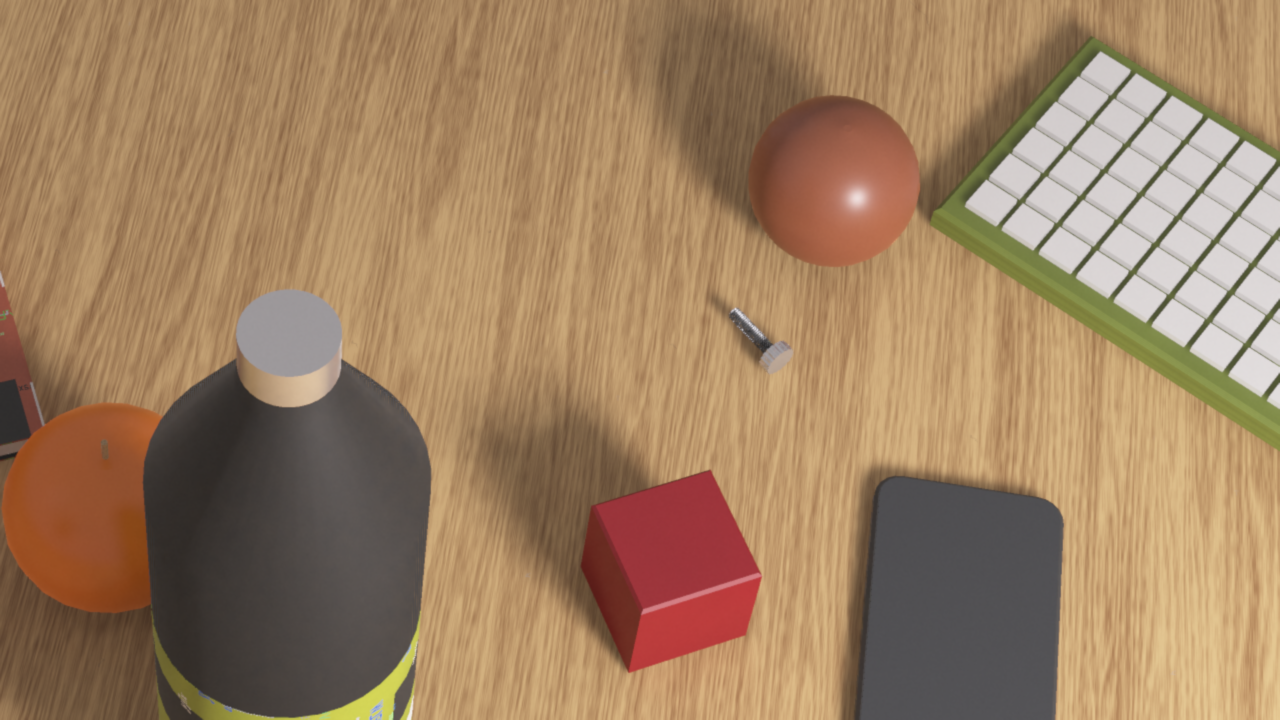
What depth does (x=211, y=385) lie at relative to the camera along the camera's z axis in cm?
87.6

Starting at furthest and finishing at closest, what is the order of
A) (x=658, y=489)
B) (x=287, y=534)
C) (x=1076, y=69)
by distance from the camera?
(x=1076, y=69)
(x=658, y=489)
(x=287, y=534)

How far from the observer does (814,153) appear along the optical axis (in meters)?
1.205

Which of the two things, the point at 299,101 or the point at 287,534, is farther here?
the point at 299,101

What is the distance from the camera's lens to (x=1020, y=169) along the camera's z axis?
127.6 centimetres

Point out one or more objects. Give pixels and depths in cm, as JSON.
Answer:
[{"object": "ball", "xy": [834, 181], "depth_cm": 120.2}, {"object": "bolt", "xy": [769, 351], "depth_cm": 121.4}]

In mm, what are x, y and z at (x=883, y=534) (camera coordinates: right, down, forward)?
(97, 70, 1178)

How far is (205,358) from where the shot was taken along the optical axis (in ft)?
3.937

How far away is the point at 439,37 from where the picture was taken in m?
1.305

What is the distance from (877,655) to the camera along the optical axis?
1147mm

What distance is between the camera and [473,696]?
1.128 m

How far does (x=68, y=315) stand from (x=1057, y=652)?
0.421 meters

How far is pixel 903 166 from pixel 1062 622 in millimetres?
198

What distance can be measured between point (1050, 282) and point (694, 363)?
0.157 m

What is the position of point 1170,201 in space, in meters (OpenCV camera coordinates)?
(0.229, -0.069, 1.275)

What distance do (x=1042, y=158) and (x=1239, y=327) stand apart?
0.114 metres

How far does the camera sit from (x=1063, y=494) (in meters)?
1.207

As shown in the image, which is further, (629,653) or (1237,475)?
(1237,475)
